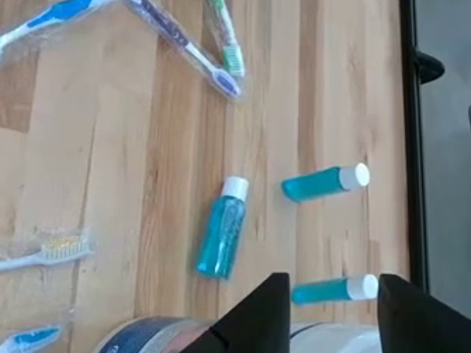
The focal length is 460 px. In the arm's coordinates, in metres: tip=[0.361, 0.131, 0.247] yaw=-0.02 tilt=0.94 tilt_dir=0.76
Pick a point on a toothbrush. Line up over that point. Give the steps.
Toothbrush: pixel (30, 341)
Going straight down, the gripper lands at: (20, 312)
Gap right in the image ≈ 0.006 m
Gap up in the image ≈ -0.018 m
Image right, in the arm's axes = (cos(yaw), sin(yaw)) = (cos(-0.02), sin(-0.02)) = (1.000, -0.020)
Image up, in the arm's axes = (-sin(yaw), cos(yaw)) = (0.020, 1.000)
Move = gap right × image right + gap up × image up = 0.006 × (1.000, -0.020) + (-0.018) × (0.020, 1.000) = (0.006, -0.018) m
New position = tip + move = (0.361, 0.131) + (0.006, -0.018) = (0.367, 0.113) m
Length of the move = √(0.006² + (-0.018)²) = 0.019 m
Lined up before moving (within 0.02 m)? 0.019 < 0.02, so yes
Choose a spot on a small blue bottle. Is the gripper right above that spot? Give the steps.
Small blue bottle: pixel (229, 207)
Going straight down, the gripper lands at: (20, 312)
Gap right in the image ≈ 0.148 m
Gap up in the image ≈ 0.094 m
Image right, in the arm's axes = (cos(yaw), sin(yaw)) = (cos(-0.02), sin(-0.02)) = (1.000, -0.020)
Image up, in the arm's axes = (-sin(yaw), cos(yaw)) = (0.020, 1.000)
Move = gap right × image right + gap up × image up = 0.148 × (1.000, -0.020) + 0.094 × (0.020, 1.000) = (0.150, 0.091) m
New position = tip + move = (0.361, 0.131) + (0.150, 0.091) = (0.511, 0.222) m
Length of the move = √(0.150² + 0.091²) = 0.175 m
Lined up (within 0.02 m)? 0.175 ≥ 0.02, so no
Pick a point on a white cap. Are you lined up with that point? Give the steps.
White cap: pixel (355, 175)
Going straight down, the gripper lands at: (20, 312)
Gap right in the image ≈ 0.239 m
Gap up in the image ≈ 0.130 m
Image right, in the arm's axes = (cos(yaw), sin(yaw)) = (cos(-0.02), sin(-0.02)) = (1.000, -0.020)
Image up, in the arm's axes = (-sin(yaw), cos(yaw)) = (0.020, 1.000)
Move = gap right × image right + gap up × image up = 0.239 × (1.000, -0.020) + 0.130 × (0.020, 1.000) = (0.242, 0.125) m
New position = tip + move = (0.361, 0.131) + (0.242, 0.125) = (0.603, 0.256) m
Length of the move = √(0.242² + 0.125²) = 0.272 m
Lined up (within 0.02 m)? 0.272 ≥ 0.02, so no
